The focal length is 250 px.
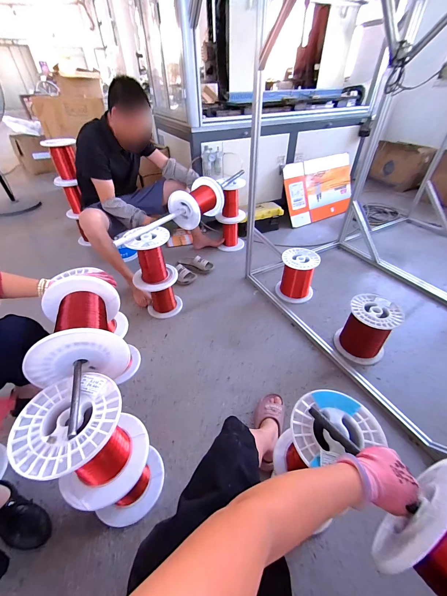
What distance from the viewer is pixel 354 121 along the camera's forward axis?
1.939 meters

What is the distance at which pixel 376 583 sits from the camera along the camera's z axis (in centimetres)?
59.7

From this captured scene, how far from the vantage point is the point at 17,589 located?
0.607 metres

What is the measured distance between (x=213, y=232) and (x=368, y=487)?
5.810 ft

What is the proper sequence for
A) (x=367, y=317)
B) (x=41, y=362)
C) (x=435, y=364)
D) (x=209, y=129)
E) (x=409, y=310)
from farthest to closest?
(x=209, y=129), (x=409, y=310), (x=435, y=364), (x=367, y=317), (x=41, y=362)

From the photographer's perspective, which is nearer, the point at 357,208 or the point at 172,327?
the point at 172,327

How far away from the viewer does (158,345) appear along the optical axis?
1.154 metres

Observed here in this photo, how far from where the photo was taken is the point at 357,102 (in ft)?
6.408

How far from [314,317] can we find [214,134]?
1286 millimetres

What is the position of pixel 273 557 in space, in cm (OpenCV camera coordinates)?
(5.2, 26.8, 25.3)

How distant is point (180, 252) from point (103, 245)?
1.882ft

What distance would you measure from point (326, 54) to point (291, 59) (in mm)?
258

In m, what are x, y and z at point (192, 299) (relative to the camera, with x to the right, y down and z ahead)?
(-0.171, 0.009, 1.358)

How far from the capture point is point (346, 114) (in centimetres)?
190.1

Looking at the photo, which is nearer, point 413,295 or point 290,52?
point 413,295

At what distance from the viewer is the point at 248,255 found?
144.3 cm

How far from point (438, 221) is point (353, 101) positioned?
1.150 metres

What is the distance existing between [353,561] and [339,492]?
0.546 m

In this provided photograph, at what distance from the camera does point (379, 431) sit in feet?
1.551

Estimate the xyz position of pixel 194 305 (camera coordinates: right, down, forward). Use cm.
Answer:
(-15.7, 3.9, 134.0)

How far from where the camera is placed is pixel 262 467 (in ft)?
2.441

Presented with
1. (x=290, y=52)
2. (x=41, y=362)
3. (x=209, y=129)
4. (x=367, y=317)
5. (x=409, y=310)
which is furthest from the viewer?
(x=290, y=52)

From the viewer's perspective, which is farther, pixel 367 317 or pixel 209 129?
pixel 209 129
